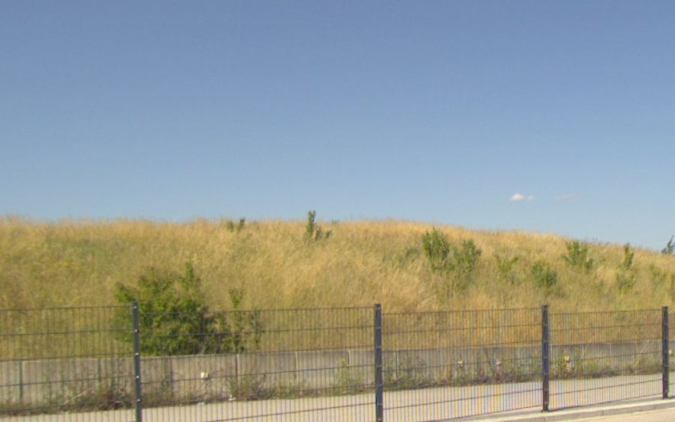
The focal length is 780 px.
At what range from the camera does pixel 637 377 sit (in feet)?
50.8

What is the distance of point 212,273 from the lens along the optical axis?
20.0 metres

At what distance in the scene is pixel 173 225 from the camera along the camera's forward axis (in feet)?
83.3

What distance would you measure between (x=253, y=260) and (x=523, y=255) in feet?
35.2

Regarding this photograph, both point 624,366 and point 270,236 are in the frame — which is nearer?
point 624,366

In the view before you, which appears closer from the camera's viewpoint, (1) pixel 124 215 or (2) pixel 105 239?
(2) pixel 105 239

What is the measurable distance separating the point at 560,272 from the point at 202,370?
65.6 ft

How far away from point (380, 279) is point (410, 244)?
8.15m

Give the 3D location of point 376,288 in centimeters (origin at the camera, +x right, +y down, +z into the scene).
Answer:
(110, 209, 2159)

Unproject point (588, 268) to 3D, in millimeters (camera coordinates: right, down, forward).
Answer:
(10354, 2207, 30902)

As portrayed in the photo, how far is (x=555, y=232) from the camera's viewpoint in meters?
41.7

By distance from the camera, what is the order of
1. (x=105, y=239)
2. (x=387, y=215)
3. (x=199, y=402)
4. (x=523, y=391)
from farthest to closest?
1. (x=387, y=215)
2. (x=105, y=239)
3. (x=523, y=391)
4. (x=199, y=402)

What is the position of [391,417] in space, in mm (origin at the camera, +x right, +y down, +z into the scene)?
(695, 2522, 9685)

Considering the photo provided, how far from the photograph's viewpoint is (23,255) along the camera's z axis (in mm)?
20676

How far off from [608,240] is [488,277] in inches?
833

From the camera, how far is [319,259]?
21542mm

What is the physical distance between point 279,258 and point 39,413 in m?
11.5

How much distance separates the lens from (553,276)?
85.6 feet

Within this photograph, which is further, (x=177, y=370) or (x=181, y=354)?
(x=181, y=354)

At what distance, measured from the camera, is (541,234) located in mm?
39689

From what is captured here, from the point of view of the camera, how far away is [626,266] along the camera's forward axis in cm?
3113

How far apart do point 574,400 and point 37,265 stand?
12.1 meters

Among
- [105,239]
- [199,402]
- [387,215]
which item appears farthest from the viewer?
[387,215]
